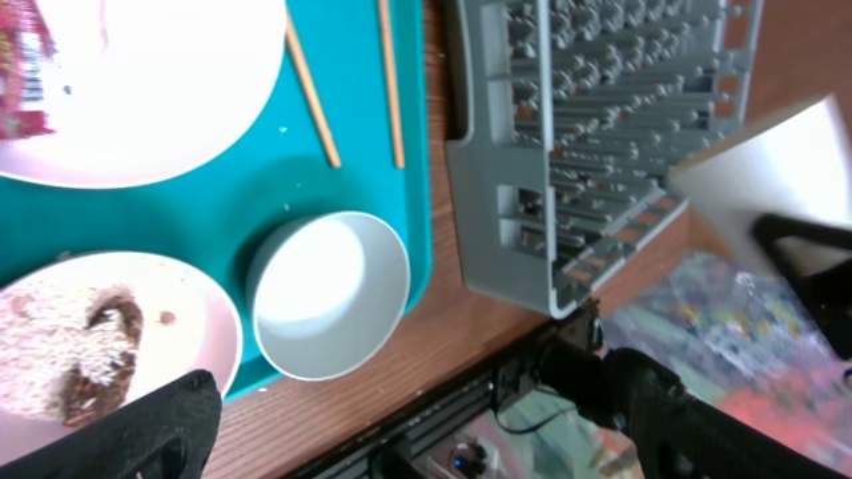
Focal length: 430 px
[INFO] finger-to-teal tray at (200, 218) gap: 22.4 centimeters
